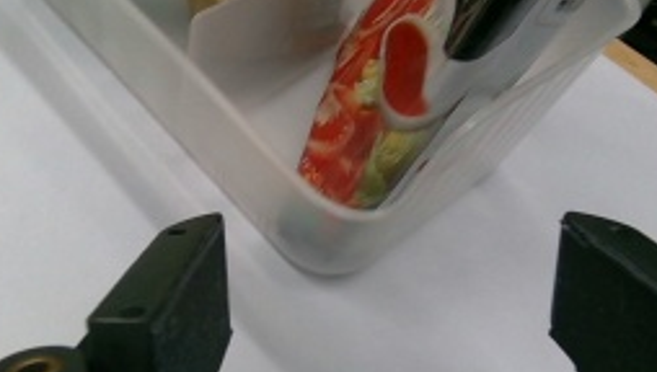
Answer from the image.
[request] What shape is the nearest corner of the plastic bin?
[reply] The nearest corner of the bin is rounded.
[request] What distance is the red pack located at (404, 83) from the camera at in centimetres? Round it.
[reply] 15 cm
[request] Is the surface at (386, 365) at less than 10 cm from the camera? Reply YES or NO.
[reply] NO
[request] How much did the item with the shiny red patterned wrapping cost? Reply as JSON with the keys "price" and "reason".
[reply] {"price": null, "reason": "The photo doesn't show what the item cost, so I can't tell."}
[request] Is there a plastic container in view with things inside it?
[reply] Yes, there is.
